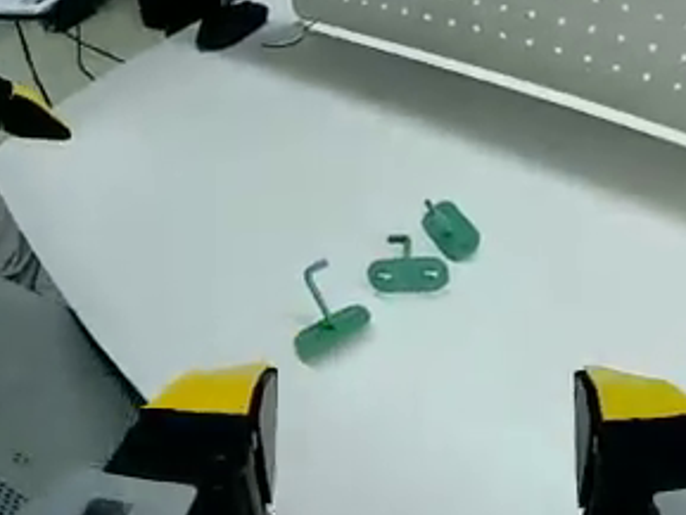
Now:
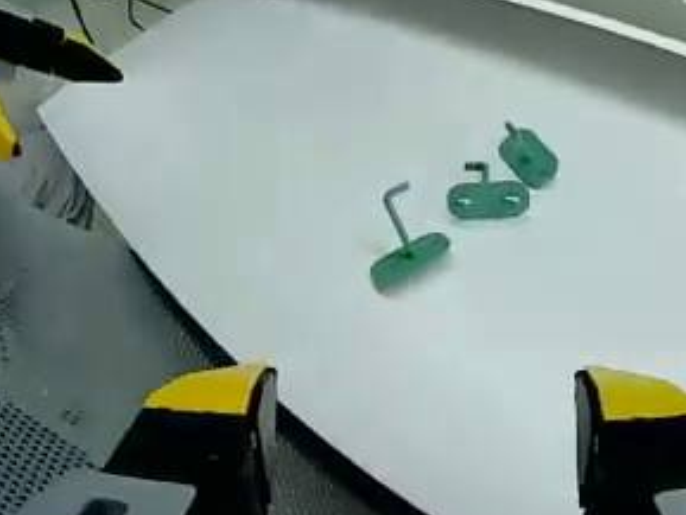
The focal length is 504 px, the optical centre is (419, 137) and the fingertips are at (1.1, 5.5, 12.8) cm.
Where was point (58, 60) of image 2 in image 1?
[6, 115]
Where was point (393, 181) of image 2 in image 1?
[312, 258]
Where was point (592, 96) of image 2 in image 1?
[513, 165]
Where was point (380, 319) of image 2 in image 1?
[305, 388]
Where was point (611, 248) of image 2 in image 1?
[530, 319]
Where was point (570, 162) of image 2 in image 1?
[492, 235]
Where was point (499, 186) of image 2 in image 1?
[419, 261]
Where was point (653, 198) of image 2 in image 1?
[575, 268]
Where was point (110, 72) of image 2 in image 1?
[58, 130]
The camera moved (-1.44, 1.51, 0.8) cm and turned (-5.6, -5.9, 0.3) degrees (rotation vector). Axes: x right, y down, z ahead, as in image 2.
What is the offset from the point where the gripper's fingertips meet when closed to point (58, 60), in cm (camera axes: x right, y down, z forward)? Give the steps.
Same point in image 1: (6, 115)
Lens distortion: too large to triangulate
Depth ≈ 23.4 cm
Right of the camera ≈ -20.9 cm
Down from the camera ≈ -4.5 cm
From the fingertips = (right, down, depth) - fingertips = (-20.9, -4.5, 23.4) - (1.1, 5.5, 12.8) = (-22.0, -10.0, 10.6) cm
Would closing now pinch that exact spot? no
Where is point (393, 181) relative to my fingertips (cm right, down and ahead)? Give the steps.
Same point in image 1: (312, 258)
Lens distortion: too large to triangulate
Depth ≈ 30.8 cm
Right of the camera = (x - centre x) × depth / focal length = (393 - 419) × 30.8 / 504 = -1.6 cm
Down from the camera = (y - centre y) × depth / focal length = (181 - 137) × 30.8 / 504 = 2.7 cm
From the fingertips = (right, down, depth) - fingertips = (-1.6, 2.7, 30.8) - (1.1, 5.5, 12.8) = (-2.7, -2.8, 18.0) cm
Would closing now pinch that exact spot? no
